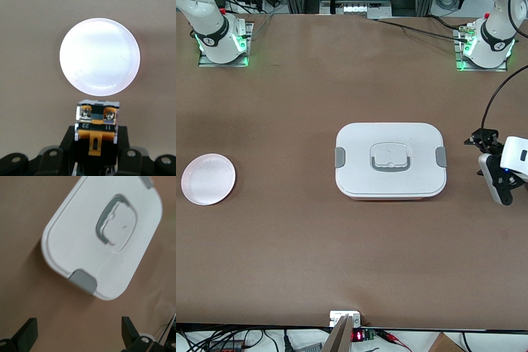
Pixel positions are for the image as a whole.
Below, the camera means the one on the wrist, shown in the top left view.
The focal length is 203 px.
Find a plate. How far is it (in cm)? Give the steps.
Location: (99, 56)
Edges: (59, 57), (140, 57)
Apparent span = 140 - 59 = 81 px
Actual span ~ 18.7 cm
Depth = focal length * actual span / apparent span = 203 * 18.7 / 81 = 46.9 cm
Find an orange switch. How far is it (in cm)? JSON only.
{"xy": [96, 127], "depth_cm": 13.4}
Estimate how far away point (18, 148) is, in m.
0.568
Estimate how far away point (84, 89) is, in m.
0.497
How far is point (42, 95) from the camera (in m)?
0.519
